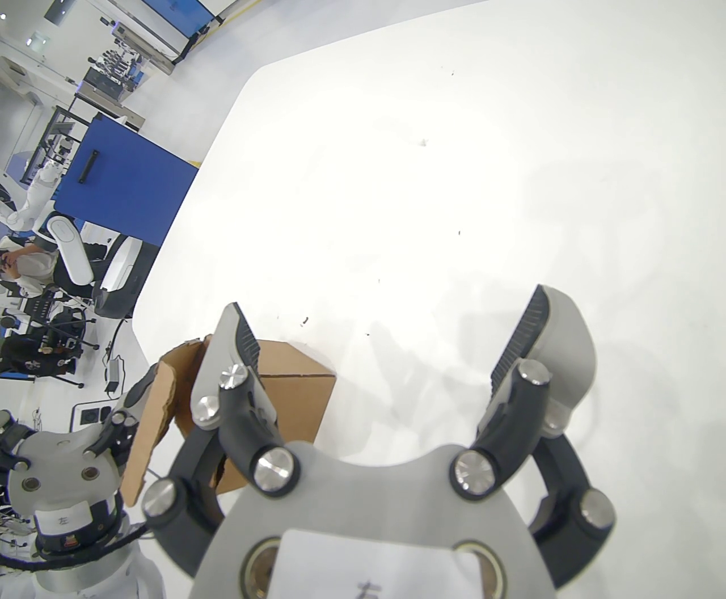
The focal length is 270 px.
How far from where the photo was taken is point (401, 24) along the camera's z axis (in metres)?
0.34

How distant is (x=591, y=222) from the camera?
16.8 cm

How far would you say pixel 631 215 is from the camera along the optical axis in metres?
0.16

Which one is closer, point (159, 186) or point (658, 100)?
point (658, 100)

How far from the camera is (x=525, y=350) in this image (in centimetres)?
8.4

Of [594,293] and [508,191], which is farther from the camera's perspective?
[508,191]

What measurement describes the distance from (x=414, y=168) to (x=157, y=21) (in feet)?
21.83

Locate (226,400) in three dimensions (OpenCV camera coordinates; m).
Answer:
(-0.041, 0.030, 0.075)

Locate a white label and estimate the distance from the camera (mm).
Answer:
(363, 572), 43 mm

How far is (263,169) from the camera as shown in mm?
405

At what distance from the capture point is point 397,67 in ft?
1.03

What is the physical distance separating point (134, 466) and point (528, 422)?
0.614ft

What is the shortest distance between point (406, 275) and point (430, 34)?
0.30 metres

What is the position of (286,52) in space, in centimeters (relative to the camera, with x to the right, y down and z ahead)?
(-73.3, -207.0, 217.1)

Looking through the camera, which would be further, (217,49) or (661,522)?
(217,49)

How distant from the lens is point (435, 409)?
185 mm

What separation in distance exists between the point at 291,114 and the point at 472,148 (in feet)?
1.05

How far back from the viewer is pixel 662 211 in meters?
0.15
